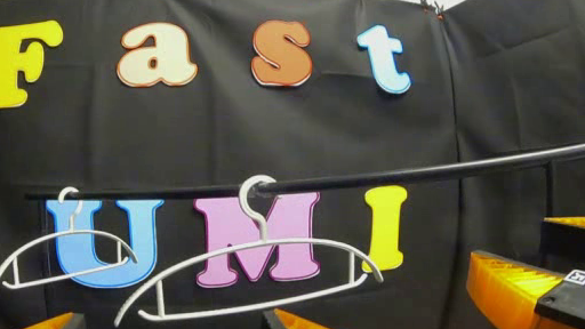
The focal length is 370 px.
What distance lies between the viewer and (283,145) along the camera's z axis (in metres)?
1.067

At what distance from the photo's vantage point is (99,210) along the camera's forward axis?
0.879 meters

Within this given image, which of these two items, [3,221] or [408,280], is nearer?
[3,221]

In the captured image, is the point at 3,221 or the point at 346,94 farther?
the point at 346,94

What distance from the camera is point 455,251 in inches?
49.82

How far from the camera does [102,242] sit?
87.8 centimetres

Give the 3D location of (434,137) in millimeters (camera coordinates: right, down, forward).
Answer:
(531, -102, 1276)

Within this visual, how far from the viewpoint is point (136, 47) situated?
982mm

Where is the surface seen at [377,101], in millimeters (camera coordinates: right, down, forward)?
(296, -232, 1200)

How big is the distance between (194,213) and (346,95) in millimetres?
633

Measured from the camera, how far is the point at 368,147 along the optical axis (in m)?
1.164

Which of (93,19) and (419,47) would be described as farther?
(419,47)

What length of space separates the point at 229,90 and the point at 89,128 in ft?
1.408

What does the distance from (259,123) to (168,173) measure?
30.9cm

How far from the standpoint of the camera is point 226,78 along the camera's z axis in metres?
1.049

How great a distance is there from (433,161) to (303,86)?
559 millimetres

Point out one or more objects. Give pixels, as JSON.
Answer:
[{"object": "rail", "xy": [426, 173]}]

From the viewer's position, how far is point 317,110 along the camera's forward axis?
1126 millimetres
